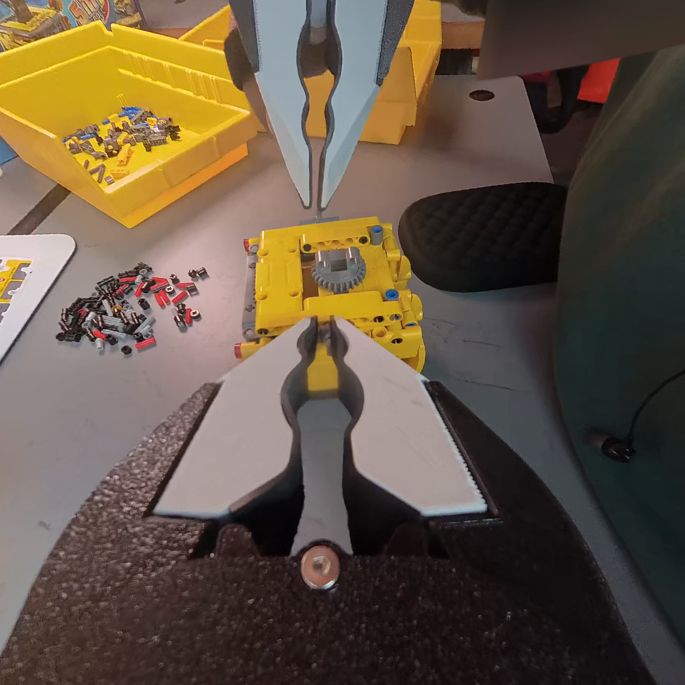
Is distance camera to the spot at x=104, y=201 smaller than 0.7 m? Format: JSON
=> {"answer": true}
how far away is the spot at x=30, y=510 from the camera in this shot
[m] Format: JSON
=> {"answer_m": 0.208}
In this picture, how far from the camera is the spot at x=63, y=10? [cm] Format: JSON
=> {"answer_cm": 45.5}
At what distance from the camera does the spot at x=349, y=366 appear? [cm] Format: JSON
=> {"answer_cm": 10.4}
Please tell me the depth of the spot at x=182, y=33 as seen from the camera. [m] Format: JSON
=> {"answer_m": 0.561}
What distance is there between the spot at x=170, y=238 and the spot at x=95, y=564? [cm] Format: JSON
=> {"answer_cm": 37.4}
